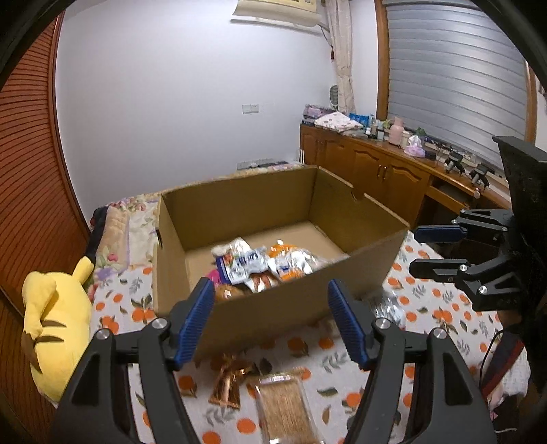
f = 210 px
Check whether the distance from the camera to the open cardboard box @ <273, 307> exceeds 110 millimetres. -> Yes.
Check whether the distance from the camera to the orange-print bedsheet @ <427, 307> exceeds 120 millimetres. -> Yes.
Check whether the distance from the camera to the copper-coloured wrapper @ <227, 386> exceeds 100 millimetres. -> Yes.
